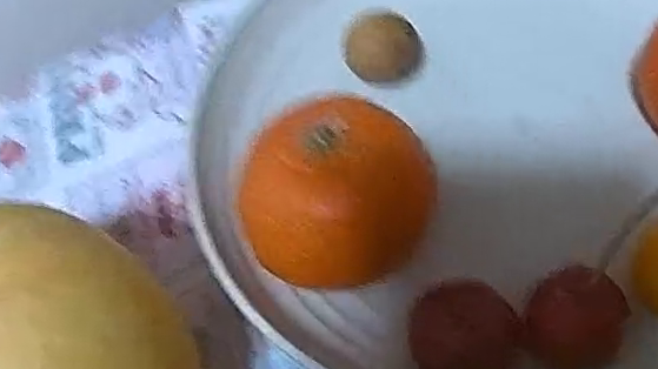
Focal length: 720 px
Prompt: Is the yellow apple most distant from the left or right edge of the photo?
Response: right

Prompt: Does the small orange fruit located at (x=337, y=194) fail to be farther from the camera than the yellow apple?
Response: no

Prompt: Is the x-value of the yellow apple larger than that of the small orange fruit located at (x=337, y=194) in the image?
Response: no

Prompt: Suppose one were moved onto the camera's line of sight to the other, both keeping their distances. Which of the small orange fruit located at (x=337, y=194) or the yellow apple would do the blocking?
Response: the yellow apple

